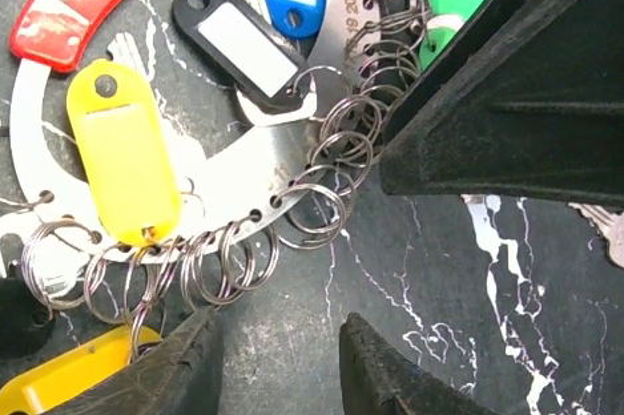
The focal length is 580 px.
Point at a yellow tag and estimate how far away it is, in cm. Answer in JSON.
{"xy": [112, 104], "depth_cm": 15.0}
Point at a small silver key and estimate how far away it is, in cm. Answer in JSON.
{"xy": [620, 228], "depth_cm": 25.1}
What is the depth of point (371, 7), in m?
0.196
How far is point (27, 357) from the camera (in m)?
0.153
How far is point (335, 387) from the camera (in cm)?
19.3
